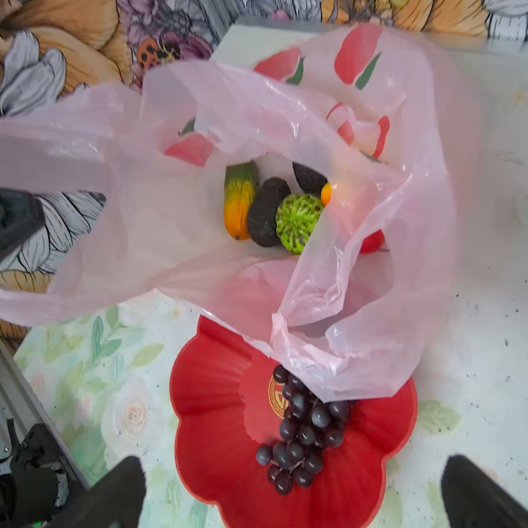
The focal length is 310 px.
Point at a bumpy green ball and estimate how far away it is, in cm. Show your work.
Position in the image: (297, 222)
Edges: (283, 244), (308, 194)
Size in the image = √((308 - 283)² + (244 - 194)²) = 56 px
Physical size ≈ 5.8 cm
Distance from the camera = focal length · physical size / size in the image = 310 · 5.8 / 56 = 32.1 cm
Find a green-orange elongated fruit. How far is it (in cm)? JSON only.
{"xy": [239, 202], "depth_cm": 39.8}
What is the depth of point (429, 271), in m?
0.22
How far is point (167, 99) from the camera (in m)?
0.22
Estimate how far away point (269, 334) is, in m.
0.25
